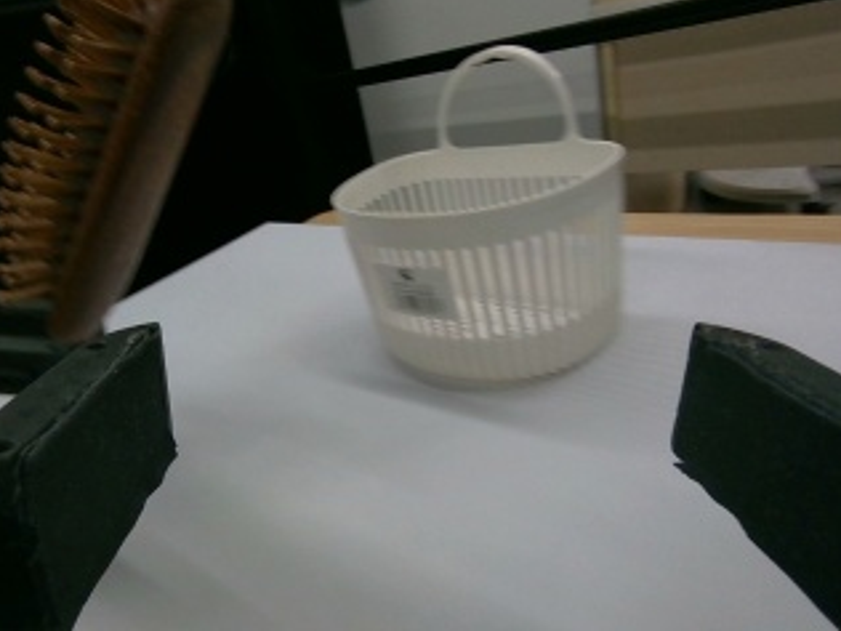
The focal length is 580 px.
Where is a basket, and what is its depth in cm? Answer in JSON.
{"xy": [480, 224], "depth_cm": 26.1}
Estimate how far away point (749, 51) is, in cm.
115.9
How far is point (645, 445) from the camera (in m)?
0.246
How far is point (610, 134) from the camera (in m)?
1.407
